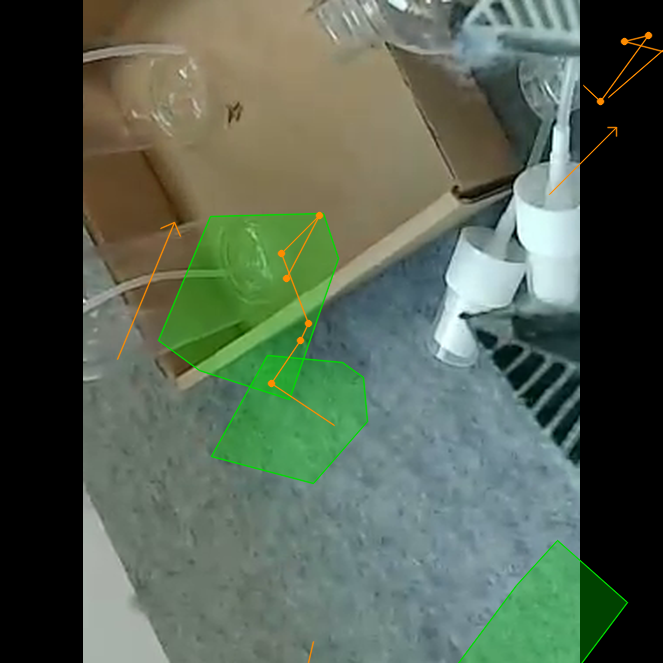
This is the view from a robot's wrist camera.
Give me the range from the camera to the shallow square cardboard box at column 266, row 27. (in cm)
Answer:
approximately 27.8 centimetres
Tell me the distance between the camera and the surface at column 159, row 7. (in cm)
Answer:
approximately 30.7 centimetres
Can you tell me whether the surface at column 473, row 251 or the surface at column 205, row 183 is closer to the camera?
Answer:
the surface at column 473, row 251
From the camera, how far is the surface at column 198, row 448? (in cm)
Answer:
approximately 38.2 centimetres
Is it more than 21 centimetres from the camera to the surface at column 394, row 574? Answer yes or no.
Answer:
yes
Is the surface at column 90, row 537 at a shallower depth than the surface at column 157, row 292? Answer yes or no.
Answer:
no
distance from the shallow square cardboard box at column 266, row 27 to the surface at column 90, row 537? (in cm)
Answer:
approximately 30.4 centimetres
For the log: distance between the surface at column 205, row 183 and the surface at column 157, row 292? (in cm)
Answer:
approximately 7.4 centimetres
